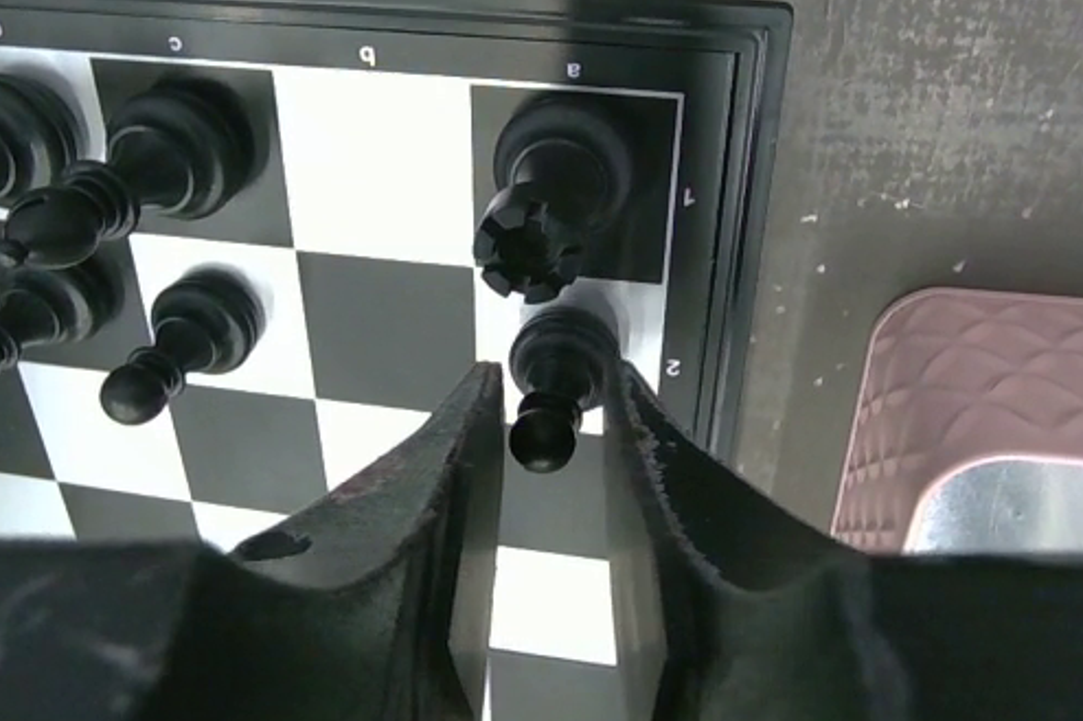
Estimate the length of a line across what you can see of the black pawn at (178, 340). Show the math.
Physical size ~ 3.3 cm
Edge pixels: (101, 388), (253, 296)
Apparent size = sqrt((253 - 101)**2 + (388 - 296)**2) = 178 px
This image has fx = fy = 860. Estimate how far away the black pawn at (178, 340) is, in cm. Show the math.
Distance from the camera = focal length * physical size / apparent size = 860 * 3.3 / 178 = 15.9 cm
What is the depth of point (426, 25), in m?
0.142
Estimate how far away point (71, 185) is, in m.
0.129
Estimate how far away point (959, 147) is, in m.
0.158
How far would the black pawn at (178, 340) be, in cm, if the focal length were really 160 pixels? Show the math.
Distance from the camera = focal length * physical size / apparent size = 160 * 3.3 / 178 = 3.0 cm
